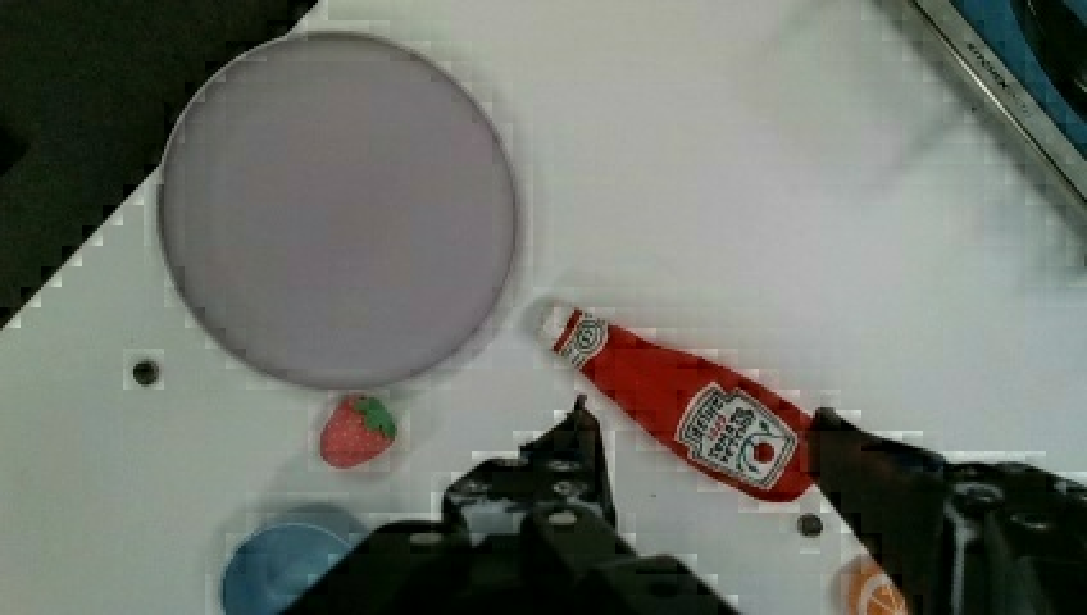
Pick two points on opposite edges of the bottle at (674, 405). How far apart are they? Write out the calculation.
True size ≈ 6.2 cm
Edges: (658, 438), (699, 356)
Size in pixels = √((699 - 658)² + (438 - 356)²) = 92 px
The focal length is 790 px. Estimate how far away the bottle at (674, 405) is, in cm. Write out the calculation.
Distance from the camera = focal length · true size / size in pixels = 790 · 6.2 / 92 = 53.2 cm
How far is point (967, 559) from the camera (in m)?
0.119
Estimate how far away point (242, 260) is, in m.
0.524
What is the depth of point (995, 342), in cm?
56.6
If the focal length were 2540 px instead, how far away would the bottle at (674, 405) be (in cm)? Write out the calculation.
Distance from the camera = focal length · true size / size in pixels = 2540 · 6.2 / 92 = 171.2 cm
